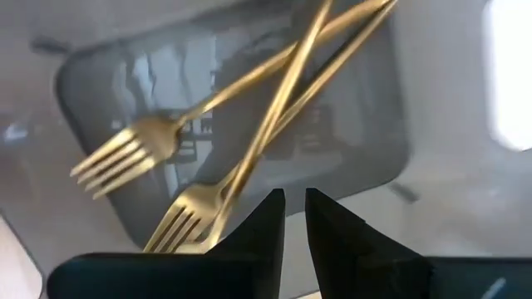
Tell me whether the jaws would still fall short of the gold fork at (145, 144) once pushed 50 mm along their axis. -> No
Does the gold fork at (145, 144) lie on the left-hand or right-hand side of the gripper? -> Left
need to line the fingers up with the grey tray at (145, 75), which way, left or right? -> Left
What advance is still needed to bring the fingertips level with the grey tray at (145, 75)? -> 0.050 m
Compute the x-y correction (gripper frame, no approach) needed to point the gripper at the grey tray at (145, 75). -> Left by 0.075 m and up by 0.045 m
